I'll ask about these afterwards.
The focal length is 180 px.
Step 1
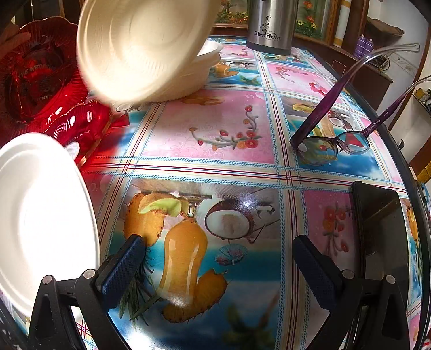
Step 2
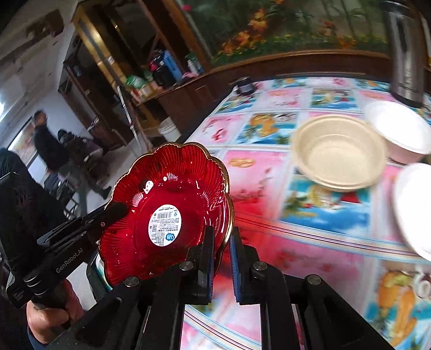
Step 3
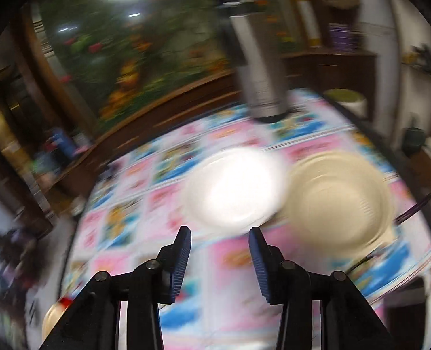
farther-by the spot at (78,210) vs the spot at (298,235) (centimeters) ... 128.8
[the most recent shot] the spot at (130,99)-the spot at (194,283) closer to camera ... spot at (194,283)
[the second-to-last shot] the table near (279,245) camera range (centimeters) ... 19.3
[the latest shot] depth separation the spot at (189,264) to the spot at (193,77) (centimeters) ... 85.4
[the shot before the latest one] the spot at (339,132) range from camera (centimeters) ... 23.5
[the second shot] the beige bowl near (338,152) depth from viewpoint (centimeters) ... 24.2
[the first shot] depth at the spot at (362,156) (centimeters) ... 15.7
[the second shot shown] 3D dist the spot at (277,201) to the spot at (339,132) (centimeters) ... 16.0
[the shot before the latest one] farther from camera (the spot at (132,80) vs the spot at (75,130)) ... spot at (75,130)
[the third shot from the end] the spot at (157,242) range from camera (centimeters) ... 11.2
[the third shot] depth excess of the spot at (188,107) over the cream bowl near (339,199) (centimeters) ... 94.1
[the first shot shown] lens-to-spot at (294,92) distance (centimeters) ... 23.2
